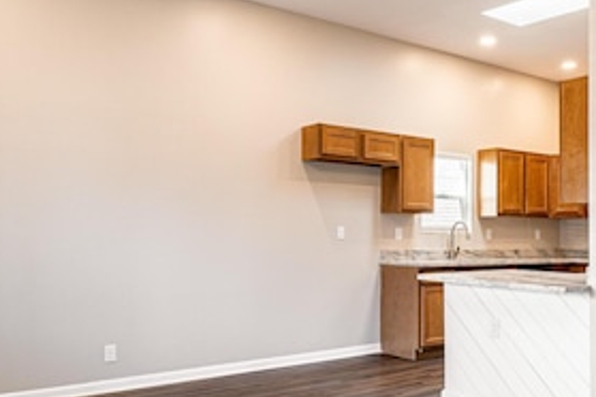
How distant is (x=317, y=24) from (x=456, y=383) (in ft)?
11.9

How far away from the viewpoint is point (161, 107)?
17.6 feet

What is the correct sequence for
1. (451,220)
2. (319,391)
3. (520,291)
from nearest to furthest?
(520,291)
(319,391)
(451,220)

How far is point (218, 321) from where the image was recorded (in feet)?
17.9

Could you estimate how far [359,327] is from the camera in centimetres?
615

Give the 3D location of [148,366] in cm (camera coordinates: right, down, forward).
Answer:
(-112, 132, 516)

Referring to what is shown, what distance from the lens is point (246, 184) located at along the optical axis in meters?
5.69

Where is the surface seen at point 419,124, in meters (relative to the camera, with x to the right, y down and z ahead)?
(1.30, -0.77, 6.64)

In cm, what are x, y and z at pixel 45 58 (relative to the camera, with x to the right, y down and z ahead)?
(-170, -96, 501)

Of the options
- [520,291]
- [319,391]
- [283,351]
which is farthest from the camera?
[283,351]

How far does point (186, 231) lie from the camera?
540 centimetres

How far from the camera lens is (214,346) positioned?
543cm

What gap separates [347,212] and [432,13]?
6.56ft

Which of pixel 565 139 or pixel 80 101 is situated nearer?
pixel 565 139

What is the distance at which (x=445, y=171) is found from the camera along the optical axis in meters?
6.94

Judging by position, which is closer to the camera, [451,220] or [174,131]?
[174,131]

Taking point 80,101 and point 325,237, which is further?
point 325,237

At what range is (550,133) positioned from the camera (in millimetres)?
7760

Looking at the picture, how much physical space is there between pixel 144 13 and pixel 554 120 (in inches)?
200

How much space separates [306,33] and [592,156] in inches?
135

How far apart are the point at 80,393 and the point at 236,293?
1366 mm

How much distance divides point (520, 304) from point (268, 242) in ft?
8.53

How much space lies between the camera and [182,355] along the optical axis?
5.29 meters
